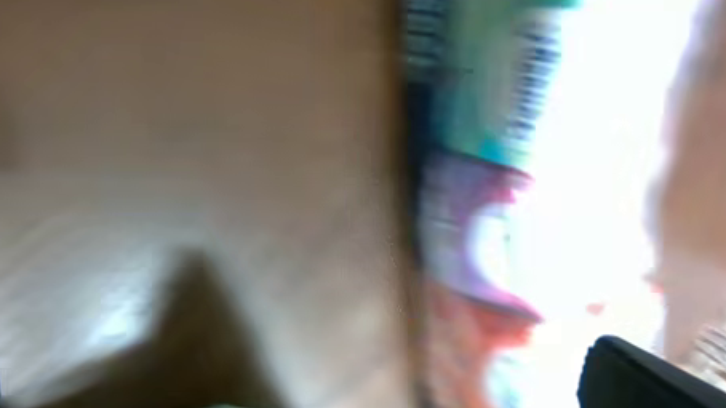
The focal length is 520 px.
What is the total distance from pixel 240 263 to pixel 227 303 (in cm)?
1.5

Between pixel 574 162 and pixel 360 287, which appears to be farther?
pixel 360 287

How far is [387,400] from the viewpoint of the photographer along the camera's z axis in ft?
0.787

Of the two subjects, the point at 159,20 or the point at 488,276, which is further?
the point at 488,276

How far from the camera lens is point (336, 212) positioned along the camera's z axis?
18.6 centimetres

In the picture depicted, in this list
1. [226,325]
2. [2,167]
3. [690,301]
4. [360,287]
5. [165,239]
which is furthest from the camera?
[690,301]

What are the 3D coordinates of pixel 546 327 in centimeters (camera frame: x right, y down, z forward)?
(5.9, 4.0, 17.9)

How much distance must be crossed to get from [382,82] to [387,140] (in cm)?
2.1

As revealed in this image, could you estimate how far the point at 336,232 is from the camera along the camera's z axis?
0.189 meters

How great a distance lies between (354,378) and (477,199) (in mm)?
100

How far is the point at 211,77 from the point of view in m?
0.144

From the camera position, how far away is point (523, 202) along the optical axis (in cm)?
15.7

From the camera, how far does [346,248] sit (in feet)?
0.637

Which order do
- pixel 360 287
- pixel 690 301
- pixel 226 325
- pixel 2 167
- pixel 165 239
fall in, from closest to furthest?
1. pixel 2 167
2. pixel 165 239
3. pixel 226 325
4. pixel 360 287
5. pixel 690 301

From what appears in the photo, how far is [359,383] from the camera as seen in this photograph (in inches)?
8.82

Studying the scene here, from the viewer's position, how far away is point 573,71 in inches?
5.43

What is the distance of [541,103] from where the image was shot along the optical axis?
142 millimetres

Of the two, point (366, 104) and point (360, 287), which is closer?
point (366, 104)

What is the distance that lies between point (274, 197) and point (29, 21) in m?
0.085

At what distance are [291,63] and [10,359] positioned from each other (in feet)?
0.390

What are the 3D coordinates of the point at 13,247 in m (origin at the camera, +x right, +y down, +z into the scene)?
(-0.093, 0.012, 0.128)

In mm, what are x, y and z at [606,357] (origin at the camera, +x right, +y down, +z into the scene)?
(40, 25, 92)

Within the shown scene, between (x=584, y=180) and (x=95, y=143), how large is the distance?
137 mm
